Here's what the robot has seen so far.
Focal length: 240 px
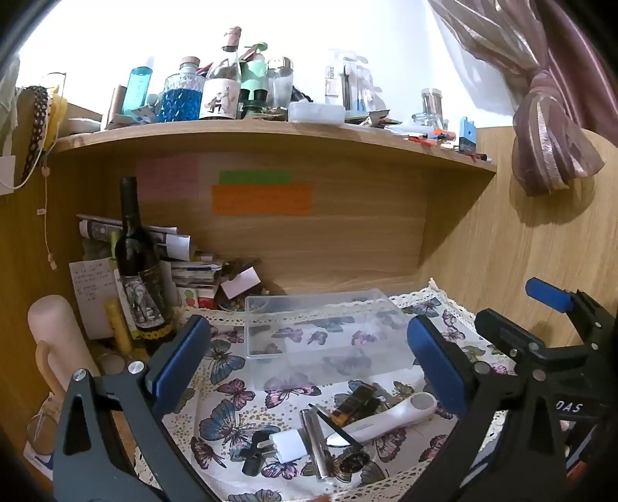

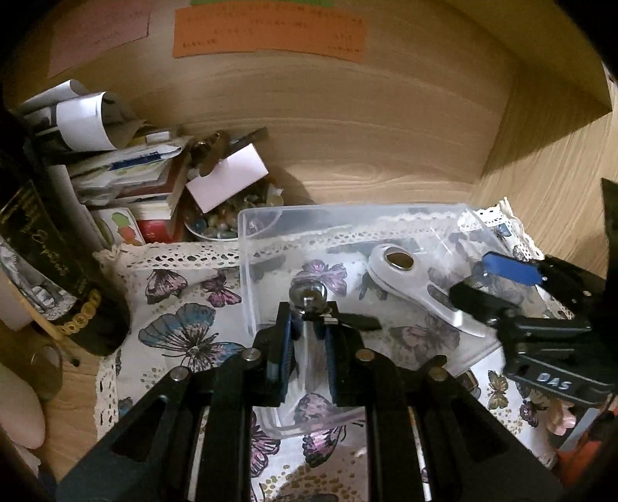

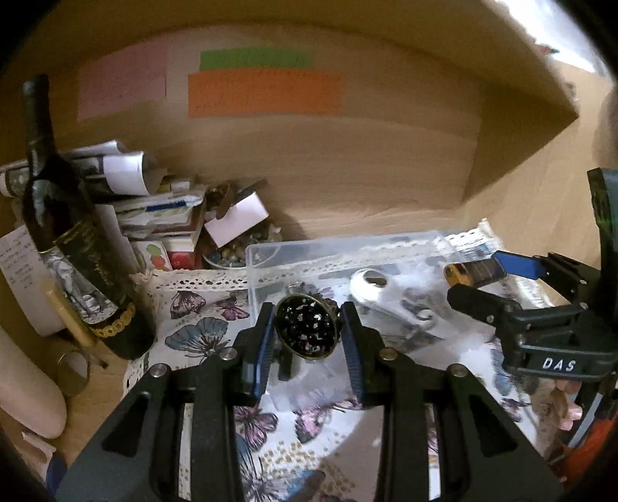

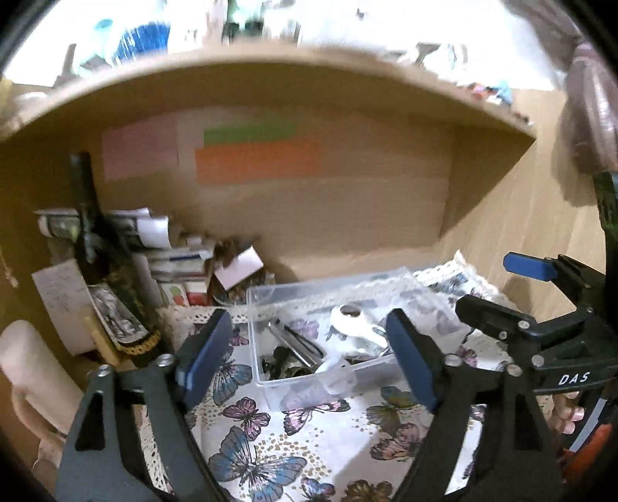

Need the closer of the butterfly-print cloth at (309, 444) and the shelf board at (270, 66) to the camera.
shelf board
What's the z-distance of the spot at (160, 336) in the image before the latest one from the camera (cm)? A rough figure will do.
21
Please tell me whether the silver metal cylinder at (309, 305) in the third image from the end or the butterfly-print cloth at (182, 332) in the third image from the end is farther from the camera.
butterfly-print cloth
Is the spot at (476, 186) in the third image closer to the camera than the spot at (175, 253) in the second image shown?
no
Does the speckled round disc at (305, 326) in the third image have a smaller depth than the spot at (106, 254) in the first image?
yes
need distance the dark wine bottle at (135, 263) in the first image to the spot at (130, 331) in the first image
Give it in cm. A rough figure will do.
15
